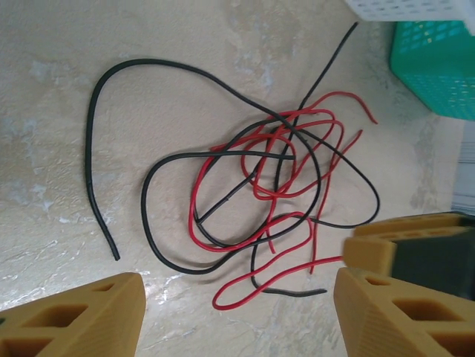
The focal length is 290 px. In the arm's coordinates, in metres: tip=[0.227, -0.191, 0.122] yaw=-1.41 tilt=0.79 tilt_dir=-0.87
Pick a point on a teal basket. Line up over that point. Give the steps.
Teal basket: pixel (433, 55)
Where the gripper would land: (120, 222)
Gap right in the picture ≈ 0.317 m
Gap up in the picture ≈ 0.149 m
Picture right, in the arm's axes = (cos(yaw), sin(yaw)) = (cos(-1.41), sin(-1.41)) = (0.160, -0.987)
Picture up, in the arm's axes = (-sin(yaw), cos(yaw)) = (0.987, 0.160)
Move = gap right × picture right + gap up × picture up = 0.317 × (0.160, -0.987) + 0.149 × (0.987, 0.160) = (0.198, -0.289) m
Goal = tip + move = (0.227, -0.191) + (0.198, -0.289) = (0.425, -0.480) m
Distance to move = √(0.198² + (-0.289)²) = 0.350 m
Lined up before the move (within 0.02 m)? 0.350 ≥ 0.02, so no
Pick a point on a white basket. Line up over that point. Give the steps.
White basket: pixel (372, 10)
Where the gripper would land: (120, 222)
Gap right in the picture ≈ 0.235 m
Gap up in the picture ≈ 0.182 m
Picture right, in the arm's axes = (cos(yaw), sin(yaw)) = (cos(-1.41), sin(-1.41)) = (0.160, -0.987)
Picture up, in the arm's axes = (-sin(yaw), cos(yaw)) = (0.987, 0.160)
Move = gap right × picture right + gap up × picture up = 0.235 × (0.160, -0.987) + 0.182 × (0.987, 0.160) = (0.217, -0.203) m
Goal = tip + move = (0.227, -0.191) + (0.217, -0.203) = (0.444, -0.394) m
Distance to move = √(0.217² + (-0.203)²) = 0.297 m
Lined up before the move (within 0.02 m)? 0.297 ≥ 0.02, so no
